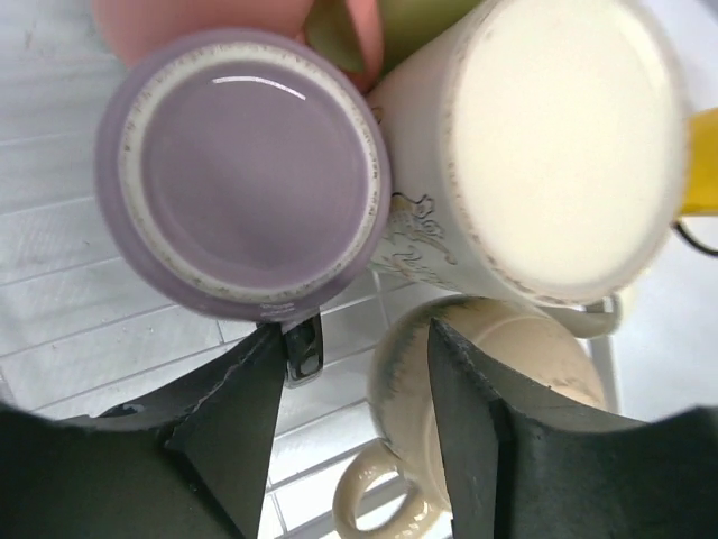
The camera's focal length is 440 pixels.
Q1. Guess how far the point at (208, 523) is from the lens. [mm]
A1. about 77 millimeters

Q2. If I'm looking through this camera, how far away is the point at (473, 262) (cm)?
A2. about 12.9 centimeters

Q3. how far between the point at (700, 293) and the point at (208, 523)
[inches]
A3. about 19.4 inches

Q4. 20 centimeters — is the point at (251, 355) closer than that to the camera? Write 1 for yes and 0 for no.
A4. 1

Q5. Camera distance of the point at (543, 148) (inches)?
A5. about 5.1 inches

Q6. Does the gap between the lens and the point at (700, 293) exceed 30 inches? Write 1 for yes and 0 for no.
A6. 0

